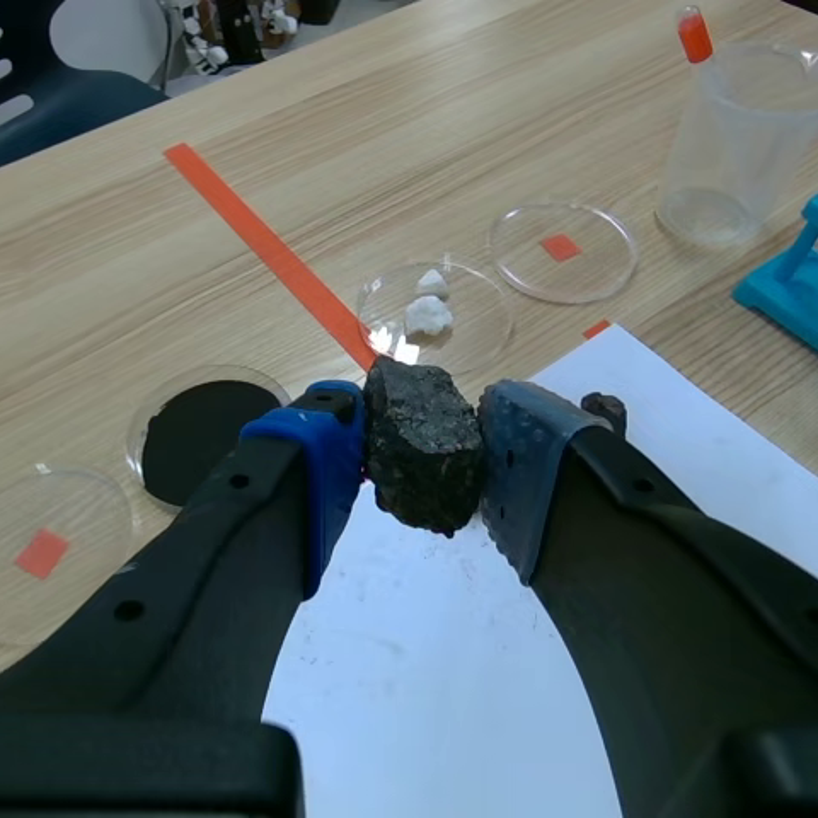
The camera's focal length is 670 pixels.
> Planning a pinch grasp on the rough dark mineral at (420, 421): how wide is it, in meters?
About 0.025 meters.
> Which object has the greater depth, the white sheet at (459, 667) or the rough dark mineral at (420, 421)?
The farther one is the white sheet.
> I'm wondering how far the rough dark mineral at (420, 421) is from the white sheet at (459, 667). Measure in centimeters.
approx 17.5 centimeters
